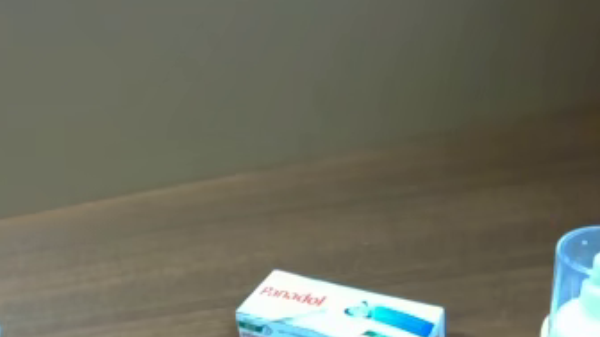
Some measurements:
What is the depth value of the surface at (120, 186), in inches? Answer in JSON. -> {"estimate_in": 24.5}
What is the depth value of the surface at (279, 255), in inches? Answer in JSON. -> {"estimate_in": 18.5}
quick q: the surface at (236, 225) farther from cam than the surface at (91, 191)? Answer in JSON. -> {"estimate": false}
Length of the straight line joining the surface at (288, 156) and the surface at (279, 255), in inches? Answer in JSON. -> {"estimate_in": 7.1}
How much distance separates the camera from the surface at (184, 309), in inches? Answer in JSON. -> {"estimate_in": 16.6}
